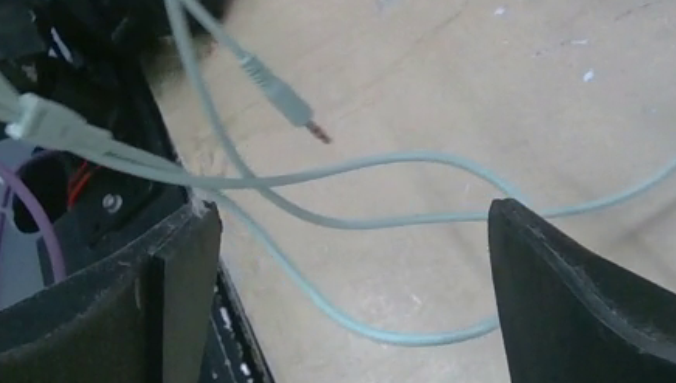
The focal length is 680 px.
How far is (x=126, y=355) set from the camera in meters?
0.09

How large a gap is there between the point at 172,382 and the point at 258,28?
406 millimetres

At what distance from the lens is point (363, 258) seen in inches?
14.67

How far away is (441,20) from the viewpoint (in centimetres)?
40.3

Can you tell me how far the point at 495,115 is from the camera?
14.18 inches

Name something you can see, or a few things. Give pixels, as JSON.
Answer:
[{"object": "thin mint cable", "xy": [631, 196]}]

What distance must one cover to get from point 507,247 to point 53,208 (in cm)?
46.3

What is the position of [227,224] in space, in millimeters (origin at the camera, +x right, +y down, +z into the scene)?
(-70, 20, 436)

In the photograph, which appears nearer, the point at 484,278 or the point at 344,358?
the point at 484,278

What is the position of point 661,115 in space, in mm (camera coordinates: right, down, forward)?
(153, -36, 311)

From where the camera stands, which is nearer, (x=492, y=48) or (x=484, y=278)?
(x=484, y=278)

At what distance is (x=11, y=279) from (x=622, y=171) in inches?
17.44

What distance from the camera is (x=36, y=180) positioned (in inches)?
20.82

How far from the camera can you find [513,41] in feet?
1.22

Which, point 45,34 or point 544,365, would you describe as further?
point 45,34

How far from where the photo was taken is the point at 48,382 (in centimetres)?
7.2

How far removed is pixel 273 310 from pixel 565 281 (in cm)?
30.8

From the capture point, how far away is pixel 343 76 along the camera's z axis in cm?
42.8
